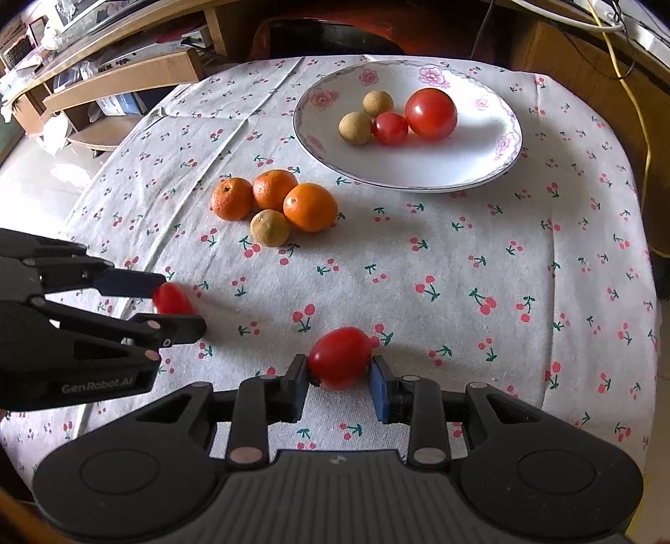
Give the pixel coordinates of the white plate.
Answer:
(482, 168)

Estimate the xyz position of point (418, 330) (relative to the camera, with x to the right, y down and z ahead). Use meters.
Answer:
(0.046, 0.023, 0.173)

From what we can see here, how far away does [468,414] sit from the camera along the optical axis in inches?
3.11

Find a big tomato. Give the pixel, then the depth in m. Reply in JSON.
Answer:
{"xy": [432, 114], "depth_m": 0.196}

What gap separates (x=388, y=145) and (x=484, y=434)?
219 mm

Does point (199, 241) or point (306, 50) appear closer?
point (199, 241)

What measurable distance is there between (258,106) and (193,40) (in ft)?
0.718

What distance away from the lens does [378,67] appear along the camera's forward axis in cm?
24.4

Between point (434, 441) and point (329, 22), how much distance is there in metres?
0.469

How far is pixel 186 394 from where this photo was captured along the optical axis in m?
0.079

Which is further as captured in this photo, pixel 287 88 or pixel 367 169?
pixel 287 88

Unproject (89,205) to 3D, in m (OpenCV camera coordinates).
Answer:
(-0.271, -0.094, 0.253)

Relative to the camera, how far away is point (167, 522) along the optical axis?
3.4 cm

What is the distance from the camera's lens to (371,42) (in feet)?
1.067

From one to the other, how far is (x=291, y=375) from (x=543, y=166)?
0.855 feet

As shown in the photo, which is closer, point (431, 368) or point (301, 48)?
point (431, 368)

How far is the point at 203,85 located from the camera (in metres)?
0.321

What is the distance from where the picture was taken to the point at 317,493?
47 millimetres

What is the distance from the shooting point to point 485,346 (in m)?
0.164
